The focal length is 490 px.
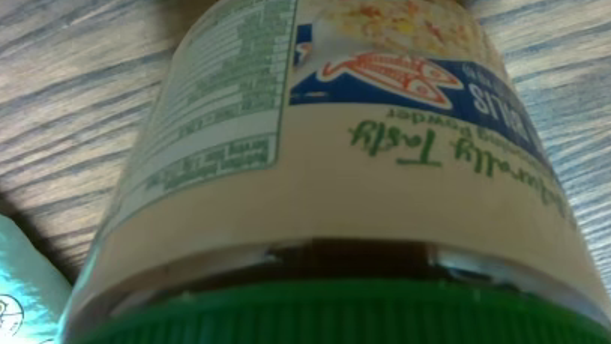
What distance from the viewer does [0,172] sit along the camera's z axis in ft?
0.457

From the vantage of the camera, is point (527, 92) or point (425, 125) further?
point (527, 92)

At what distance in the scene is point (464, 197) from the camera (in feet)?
0.197

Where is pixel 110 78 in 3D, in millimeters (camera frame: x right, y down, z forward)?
(-46, -22, 120)

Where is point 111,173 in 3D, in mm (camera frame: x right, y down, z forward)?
(-52, 0, 137)

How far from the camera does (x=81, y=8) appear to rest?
0.361 ft

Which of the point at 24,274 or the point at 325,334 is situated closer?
the point at 325,334

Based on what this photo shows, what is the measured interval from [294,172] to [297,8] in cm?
3.8

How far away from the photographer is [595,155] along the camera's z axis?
0.120 meters

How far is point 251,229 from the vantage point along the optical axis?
5.8cm

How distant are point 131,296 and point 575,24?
10.2 cm

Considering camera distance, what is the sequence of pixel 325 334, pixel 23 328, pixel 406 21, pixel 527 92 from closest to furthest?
pixel 325 334
pixel 406 21
pixel 527 92
pixel 23 328

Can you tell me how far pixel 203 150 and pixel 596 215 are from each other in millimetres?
117

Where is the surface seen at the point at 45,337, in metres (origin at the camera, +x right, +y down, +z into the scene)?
(-0.070, 0.045, 0.142)

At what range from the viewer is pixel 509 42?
0.105 m

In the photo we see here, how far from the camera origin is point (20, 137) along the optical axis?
0.132 m

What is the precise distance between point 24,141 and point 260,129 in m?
0.093

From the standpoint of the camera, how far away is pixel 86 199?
143 mm

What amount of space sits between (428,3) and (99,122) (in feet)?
0.282

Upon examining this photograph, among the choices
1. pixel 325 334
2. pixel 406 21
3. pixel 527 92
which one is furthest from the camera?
pixel 527 92

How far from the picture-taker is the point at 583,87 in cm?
11.0
